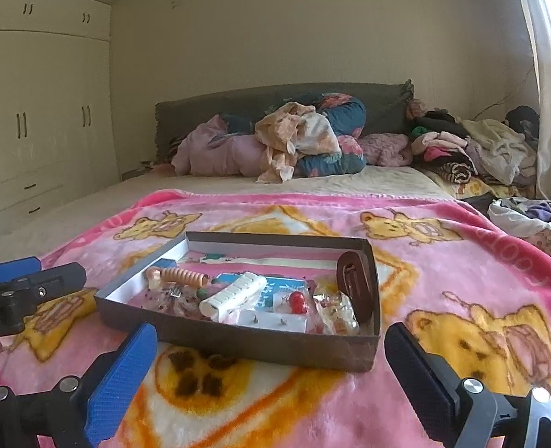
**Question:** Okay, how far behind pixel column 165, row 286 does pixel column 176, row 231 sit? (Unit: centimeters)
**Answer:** 29 cm more distance.

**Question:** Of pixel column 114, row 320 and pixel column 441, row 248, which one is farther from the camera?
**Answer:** That's pixel column 441, row 248.

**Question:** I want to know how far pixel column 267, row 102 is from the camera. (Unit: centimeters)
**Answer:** The camera is 208 cm from pixel column 267, row 102.

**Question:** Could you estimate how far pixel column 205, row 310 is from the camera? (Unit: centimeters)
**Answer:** Depth: 26 cm.

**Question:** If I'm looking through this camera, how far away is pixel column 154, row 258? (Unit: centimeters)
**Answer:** 39 cm from the camera.

